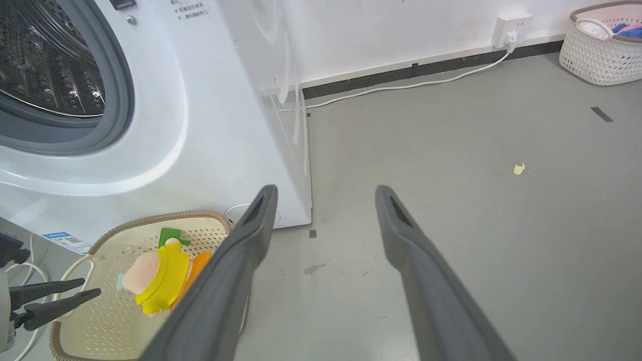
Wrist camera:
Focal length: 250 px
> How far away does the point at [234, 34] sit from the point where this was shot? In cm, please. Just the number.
24.9
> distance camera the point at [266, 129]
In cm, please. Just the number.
33.5
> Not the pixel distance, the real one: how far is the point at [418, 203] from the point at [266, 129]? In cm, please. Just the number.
39.9
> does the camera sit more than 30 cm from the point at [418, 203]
yes
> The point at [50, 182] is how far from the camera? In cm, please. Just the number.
41.5
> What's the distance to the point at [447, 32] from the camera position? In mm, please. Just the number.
751
